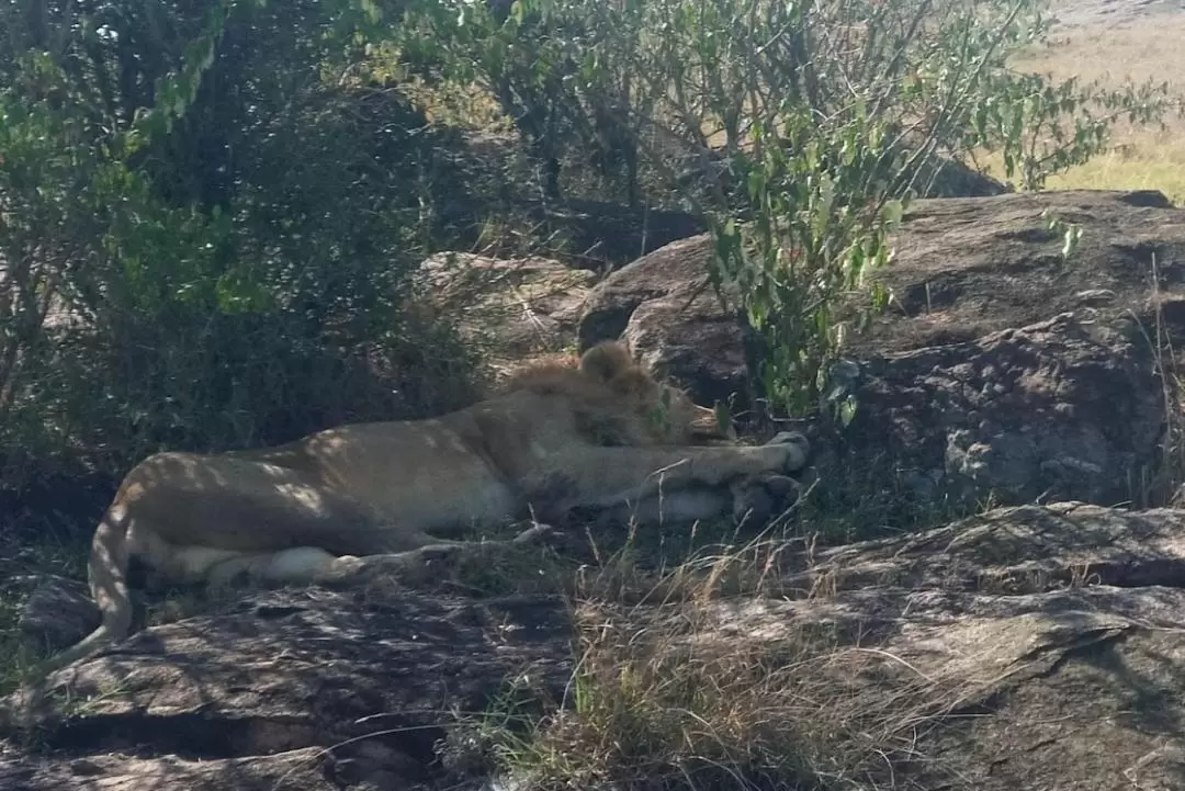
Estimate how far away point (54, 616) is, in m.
4.895
